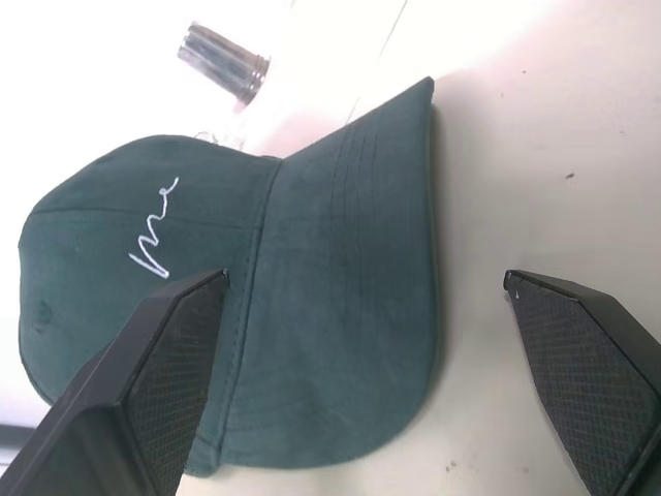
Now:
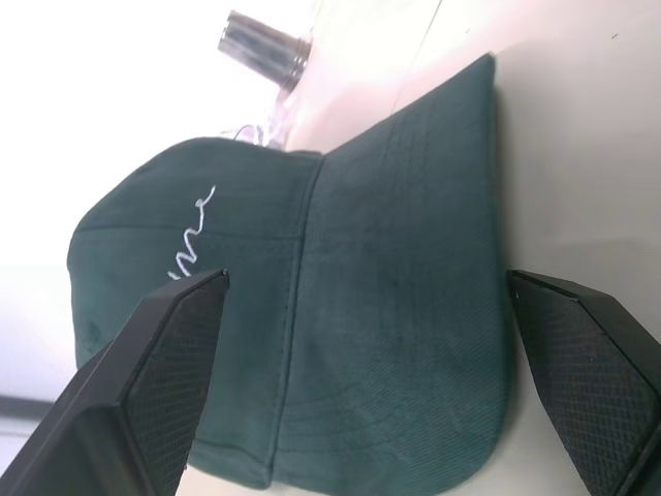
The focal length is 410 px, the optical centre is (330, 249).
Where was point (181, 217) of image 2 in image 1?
[144, 203]
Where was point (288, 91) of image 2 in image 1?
[245, 103]
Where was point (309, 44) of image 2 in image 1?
[267, 62]
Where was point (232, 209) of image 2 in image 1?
[195, 199]
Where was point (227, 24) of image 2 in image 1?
[188, 33]
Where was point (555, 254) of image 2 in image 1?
[477, 242]
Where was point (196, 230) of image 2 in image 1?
[159, 216]
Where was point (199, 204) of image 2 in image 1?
[163, 192]
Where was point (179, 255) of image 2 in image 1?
[141, 238]
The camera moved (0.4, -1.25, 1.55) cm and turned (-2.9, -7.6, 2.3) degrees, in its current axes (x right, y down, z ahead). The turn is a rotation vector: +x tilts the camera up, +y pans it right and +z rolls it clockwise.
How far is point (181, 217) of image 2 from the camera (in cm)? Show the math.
In image 1: (144, 203)
Lens distortion: small
With the camera's turn undone = (144, 203) rotated by (2.9, 7.6, -2.3) degrees = (203, 191)
Parallax in y = 191 − 217 = -26 px
Pixels from centre = 191 − 249 = -58 px
Depth = (focal length × move down − pixels from centre × move ahead) / parallax = (410 × (-1.25) − (-58) × 1.55) / (-26) = (-512.5 − (-89.9)) / (-26) = -422.6 / (-26) = 16.3 cm
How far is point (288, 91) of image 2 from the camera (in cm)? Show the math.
In image 1: (245, 103)
Lens distortion: small
With the camera's turn undone = (245, 103) rotated by (2.9, 7.6, -2.3) degrees = (293, 85)
Parallax in y = 85 − 91 = -6 px, too small to triangulate
Depth by eye ≈ 49.3 cm
